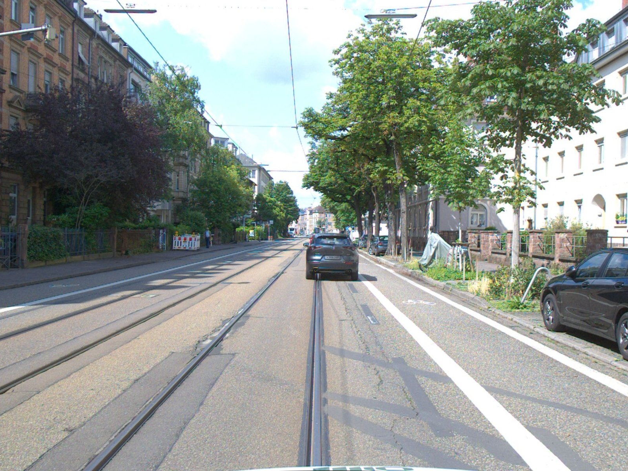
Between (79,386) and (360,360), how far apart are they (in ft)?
10.6

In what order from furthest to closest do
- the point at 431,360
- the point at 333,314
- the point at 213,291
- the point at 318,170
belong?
the point at 318,170
the point at 213,291
the point at 333,314
the point at 431,360

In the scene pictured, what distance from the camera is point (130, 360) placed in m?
7.62

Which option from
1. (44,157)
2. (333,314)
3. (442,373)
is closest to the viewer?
(442,373)

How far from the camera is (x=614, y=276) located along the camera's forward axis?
871 centimetres

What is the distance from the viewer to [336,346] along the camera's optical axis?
8.81 metres

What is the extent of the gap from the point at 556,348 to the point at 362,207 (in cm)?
6273

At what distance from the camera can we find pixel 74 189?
34.9 m

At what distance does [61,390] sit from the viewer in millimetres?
6186

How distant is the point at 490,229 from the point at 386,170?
25.5ft

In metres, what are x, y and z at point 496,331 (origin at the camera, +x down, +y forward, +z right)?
(1.54, 10.55, 3.05)

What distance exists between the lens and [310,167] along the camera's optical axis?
59.0 m

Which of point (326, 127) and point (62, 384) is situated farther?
point (326, 127)

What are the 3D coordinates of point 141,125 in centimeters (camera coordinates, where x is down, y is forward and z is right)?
(-536, 3259, -879)

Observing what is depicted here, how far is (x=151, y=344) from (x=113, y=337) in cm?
88

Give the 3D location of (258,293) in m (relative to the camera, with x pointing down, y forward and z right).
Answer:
(1.43, 16.62, -1.46)

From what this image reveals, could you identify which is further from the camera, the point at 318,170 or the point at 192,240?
the point at 318,170

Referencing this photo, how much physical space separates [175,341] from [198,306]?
13.6 ft

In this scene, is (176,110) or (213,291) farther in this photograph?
(176,110)

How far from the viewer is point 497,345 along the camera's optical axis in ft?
30.1

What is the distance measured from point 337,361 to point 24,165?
27207 mm

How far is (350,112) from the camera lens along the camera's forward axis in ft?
116

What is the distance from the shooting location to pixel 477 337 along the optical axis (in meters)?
9.84
